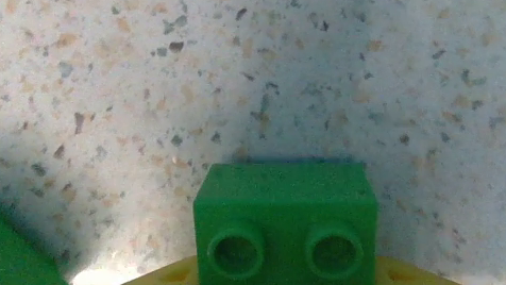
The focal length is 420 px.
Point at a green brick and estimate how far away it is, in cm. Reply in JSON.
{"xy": [287, 231], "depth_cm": 7.3}
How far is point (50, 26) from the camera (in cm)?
8.5
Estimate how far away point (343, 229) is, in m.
0.070
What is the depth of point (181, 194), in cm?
9.4
